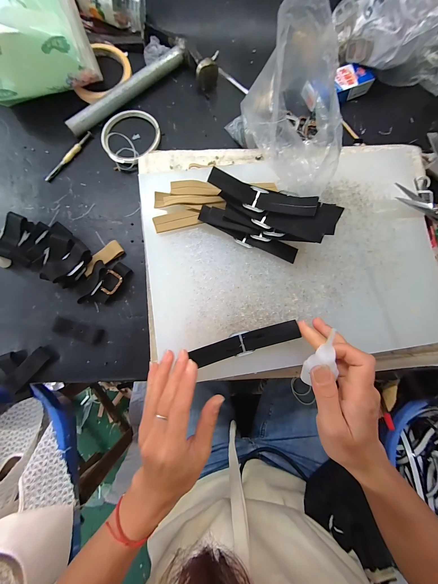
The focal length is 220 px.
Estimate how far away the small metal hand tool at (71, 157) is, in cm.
31.3
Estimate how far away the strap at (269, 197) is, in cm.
24.8
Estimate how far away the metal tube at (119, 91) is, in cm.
32.1
